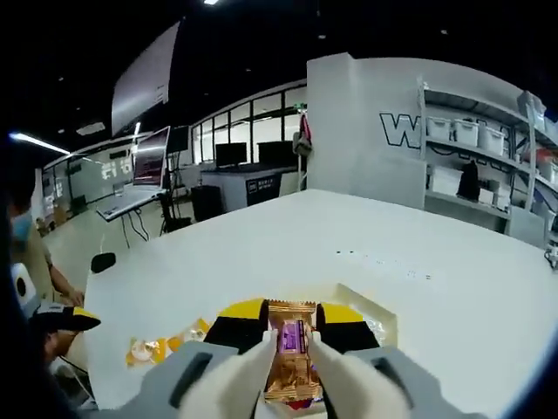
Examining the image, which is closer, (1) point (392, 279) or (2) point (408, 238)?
(1) point (392, 279)

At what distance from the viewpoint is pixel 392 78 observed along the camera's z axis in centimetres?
169.3

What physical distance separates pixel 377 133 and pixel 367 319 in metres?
2.564

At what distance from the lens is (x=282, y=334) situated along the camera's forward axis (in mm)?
108

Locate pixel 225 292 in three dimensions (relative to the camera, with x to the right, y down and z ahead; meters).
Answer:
(-0.119, 0.137, 0.307)

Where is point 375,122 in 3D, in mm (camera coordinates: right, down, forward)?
(1177, -1327, 2087)

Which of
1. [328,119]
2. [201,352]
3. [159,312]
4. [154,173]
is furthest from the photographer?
[328,119]

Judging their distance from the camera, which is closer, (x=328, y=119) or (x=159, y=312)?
(x=159, y=312)

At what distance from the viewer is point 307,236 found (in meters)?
0.533

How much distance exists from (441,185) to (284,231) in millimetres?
1998

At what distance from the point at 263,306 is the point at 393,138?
2.644m

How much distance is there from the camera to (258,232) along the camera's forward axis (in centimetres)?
55.5

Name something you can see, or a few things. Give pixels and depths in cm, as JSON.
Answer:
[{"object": "cream tray", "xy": [374, 317], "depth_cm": 22.1}]

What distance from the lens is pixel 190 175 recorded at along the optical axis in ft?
13.666

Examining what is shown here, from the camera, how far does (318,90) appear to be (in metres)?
2.230

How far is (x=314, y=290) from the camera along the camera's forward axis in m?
0.292

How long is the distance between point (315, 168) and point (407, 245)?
2.349 meters

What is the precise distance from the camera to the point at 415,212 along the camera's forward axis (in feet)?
2.385
